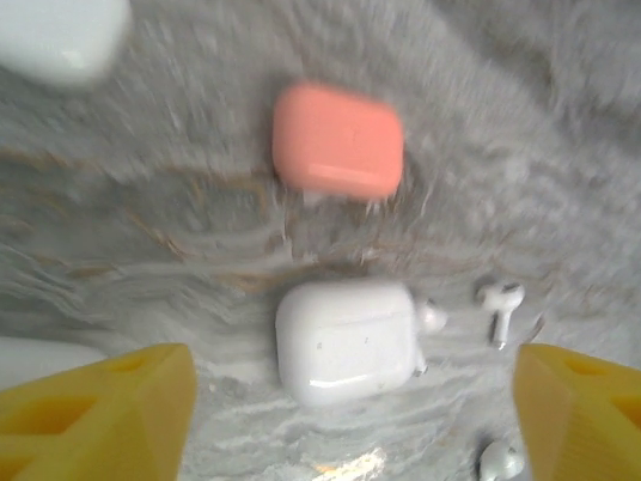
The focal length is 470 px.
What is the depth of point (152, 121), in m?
0.171
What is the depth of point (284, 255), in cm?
18.8
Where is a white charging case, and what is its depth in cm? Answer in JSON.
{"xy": [347, 334], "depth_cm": 17.2}
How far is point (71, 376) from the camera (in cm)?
7.3
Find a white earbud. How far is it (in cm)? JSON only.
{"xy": [501, 462], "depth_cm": 22.0}
